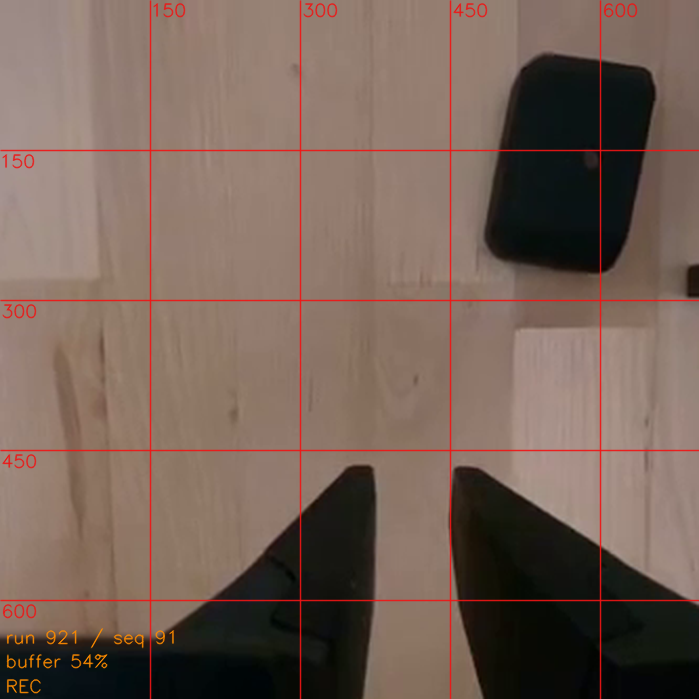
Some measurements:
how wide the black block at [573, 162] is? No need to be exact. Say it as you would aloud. four centimetres
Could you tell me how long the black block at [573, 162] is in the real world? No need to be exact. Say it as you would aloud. six centimetres
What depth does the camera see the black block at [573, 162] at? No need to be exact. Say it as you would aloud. twenty centimetres
